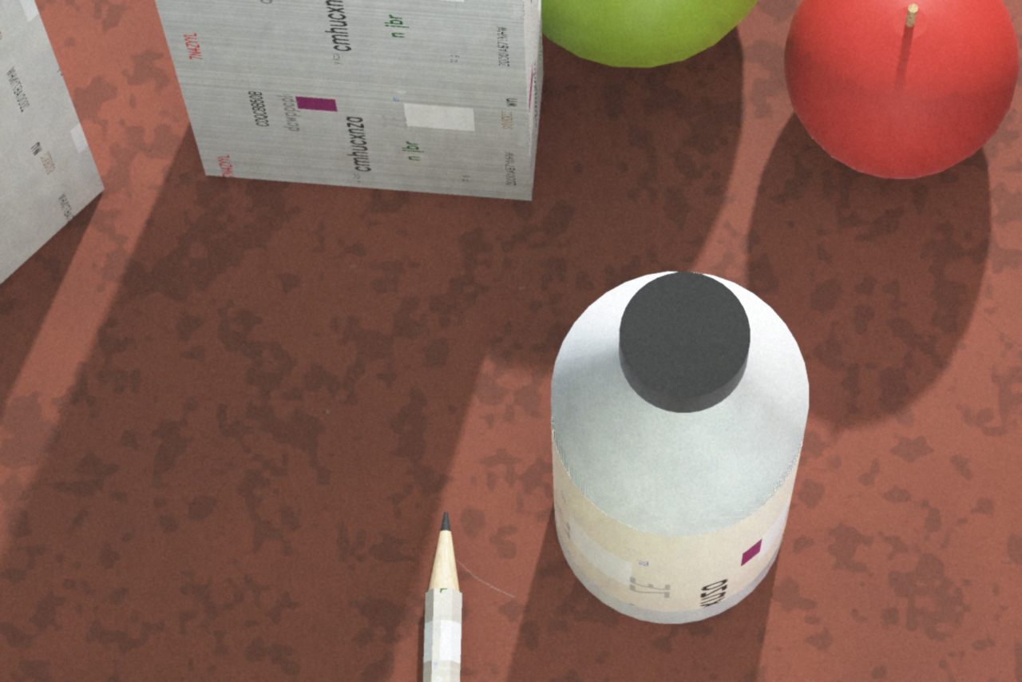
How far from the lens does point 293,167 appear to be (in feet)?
3.437

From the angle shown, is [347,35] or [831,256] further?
[831,256]

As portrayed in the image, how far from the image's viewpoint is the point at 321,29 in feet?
3.099

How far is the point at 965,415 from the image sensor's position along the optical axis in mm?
1038

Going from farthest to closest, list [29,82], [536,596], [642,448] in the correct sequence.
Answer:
1. [536,596]
2. [29,82]
3. [642,448]

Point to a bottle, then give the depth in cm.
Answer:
(675, 444), 89.5 cm

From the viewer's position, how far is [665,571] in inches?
37.96

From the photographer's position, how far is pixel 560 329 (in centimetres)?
104.7

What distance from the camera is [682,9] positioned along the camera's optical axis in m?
1.014

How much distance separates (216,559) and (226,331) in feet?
0.210

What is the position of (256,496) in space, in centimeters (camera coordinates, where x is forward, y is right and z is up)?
(103.5, -6.9, -4.2)

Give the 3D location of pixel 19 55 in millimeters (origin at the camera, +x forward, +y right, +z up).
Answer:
(944, -121, 70)

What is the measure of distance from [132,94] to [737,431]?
0.820 feet

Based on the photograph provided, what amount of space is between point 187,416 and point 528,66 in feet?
0.483

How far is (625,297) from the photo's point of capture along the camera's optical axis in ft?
3.008

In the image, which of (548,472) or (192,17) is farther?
(548,472)

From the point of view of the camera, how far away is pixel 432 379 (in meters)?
1.043

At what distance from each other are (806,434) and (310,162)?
154 millimetres
